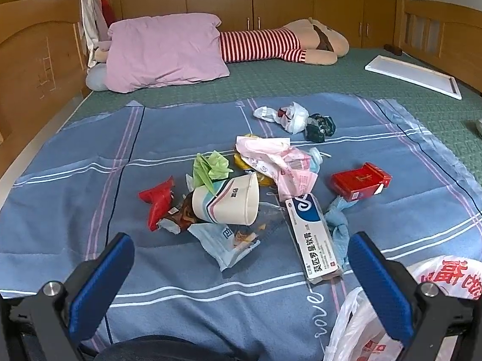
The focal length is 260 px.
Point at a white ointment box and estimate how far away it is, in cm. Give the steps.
Position in the image: (312, 236)
Edge pixels: (295, 243), (329, 232)
Apparent size = sqrt((329 - 295)**2 + (243 - 232)**2) = 36 px
Actual size ~ 4.7 cm
Depth = focal length * actual size / apparent size = 260 * 4.7 / 36 = 33.9 cm
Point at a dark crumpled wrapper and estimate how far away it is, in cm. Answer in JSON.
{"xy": [320, 126], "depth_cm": 53.7}
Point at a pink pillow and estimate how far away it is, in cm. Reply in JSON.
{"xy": [166, 53], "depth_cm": 92.5}
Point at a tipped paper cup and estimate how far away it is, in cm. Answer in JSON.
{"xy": [227, 200], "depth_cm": 33.8}
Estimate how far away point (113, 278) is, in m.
0.084
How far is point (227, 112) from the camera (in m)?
0.700
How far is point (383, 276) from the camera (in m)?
0.075
